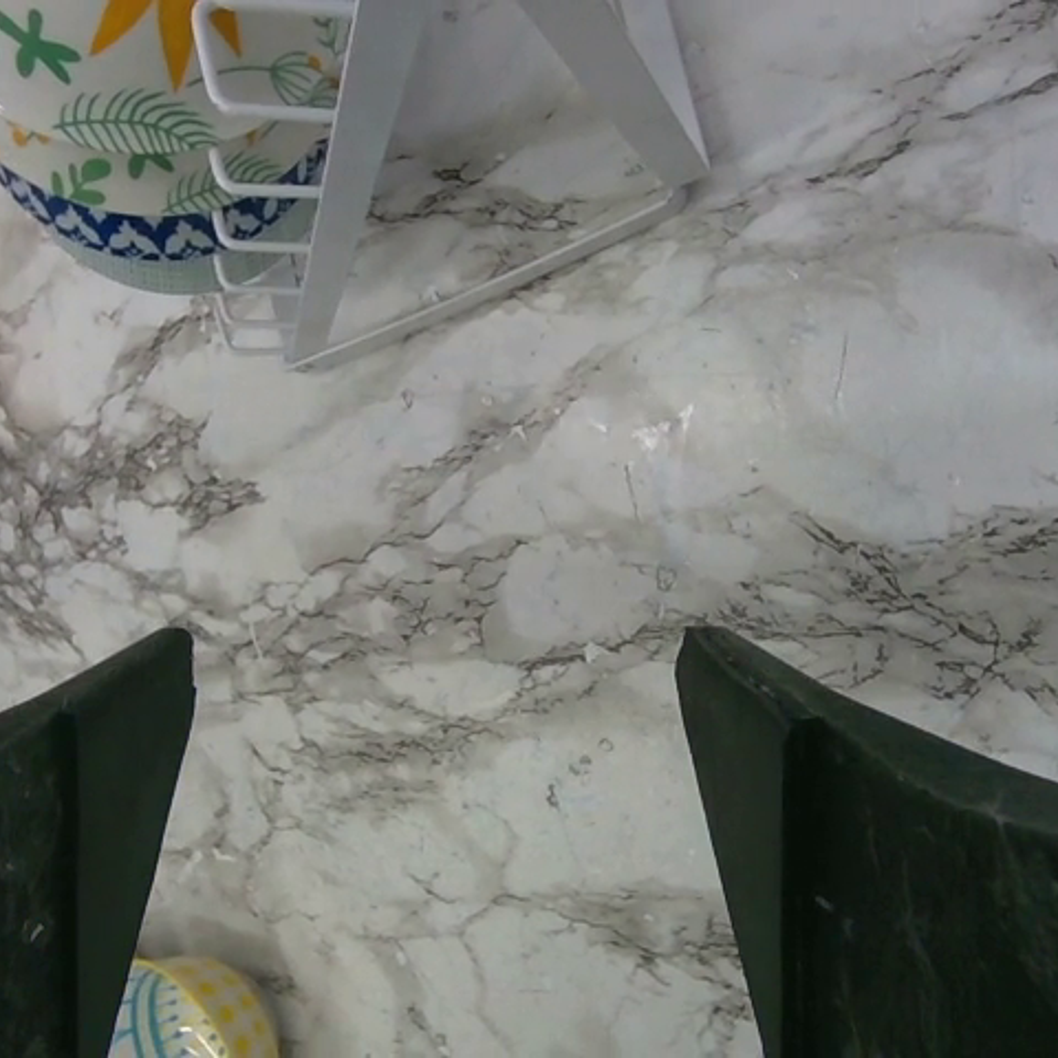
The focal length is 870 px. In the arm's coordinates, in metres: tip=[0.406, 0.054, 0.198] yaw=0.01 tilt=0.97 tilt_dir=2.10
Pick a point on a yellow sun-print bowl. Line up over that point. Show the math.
Yellow sun-print bowl: at (199, 990)
Going straight down, the gripper lands at: (757, 549)
Offset right in the image: about -0.260 m
Offset up in the image: about -0.234 m
Image right, in the arm's axes = (cos(yaw), sin(yaw)) = (cos(0.01), sin(0.01)) = (1.000, 0.010)
Image up, in the arm's axes = (-sin(yaw), cos(yaw)) = (-0.010, 1.000)
Move = offset right * image right + offset up * image up = -0.260 * (1.000, 0.010) + (-0.234) * (-0.010, 1.000) = (-0.258, -0.237) m
Goal = tip + move = (0.406, 0.054) + (-0.258, -0.237) = (0.148, -0.183) m
Length of the move = sqrt((-0.258)^2 + (-0.237)^2) = 0.350 m
Already lined up (within 0.02 m)? 0.350 >= 0.02, so no
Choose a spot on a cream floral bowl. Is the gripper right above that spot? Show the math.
Cream floral bowl: at (102, 76)
Going straight down, the gripper lands at: (757, 549)
Offset right in the image: about -0.101 m
Offset up in the image: about 0.121 m
Image right, in the arm's axes = (cos(yaw), sin(yaw)) = (cos(0.01), sin(0.01)) = (1.000, 0.010)
Image up, in the arm's axes = (-sin(yaw), cos(yaw)) = (-0.010, 1.000)
Move = offset right * image right + offset up * image up = -0.101 * (1.000, 0.010) + 0.121 * (-0.010, 1.000) = (-0.102, 0.120) m
Goal = tip + move = (0.406, 0.054) + (-0.102, 0.120) = (0.304, 0.174) m
Length of the move = sqrt((-0.102)^2 + 0.120^2) = 0.157 m
Lined up (within 0.02 m)? 0.157 >= 0.02, so no
